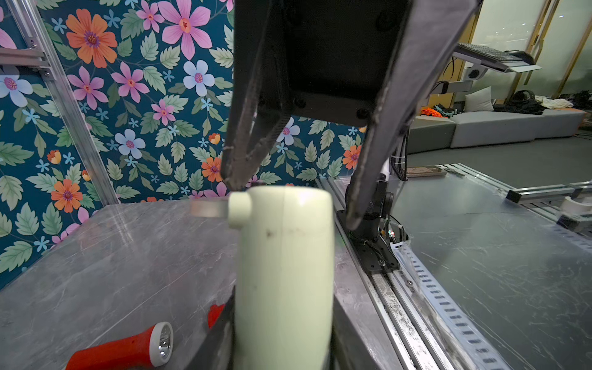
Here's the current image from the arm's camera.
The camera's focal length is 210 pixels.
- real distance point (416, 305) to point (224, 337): 39.6 centimetres
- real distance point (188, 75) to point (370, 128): 66.0 centimetres
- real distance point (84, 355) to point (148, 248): 26.3 centimetres
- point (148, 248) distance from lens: 51.4 centimetres
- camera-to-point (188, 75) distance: 59.1 centimetres
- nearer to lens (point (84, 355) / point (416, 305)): point (84, 355)
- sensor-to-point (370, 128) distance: 7.8 centimetres
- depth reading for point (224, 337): 6.9 centimetres
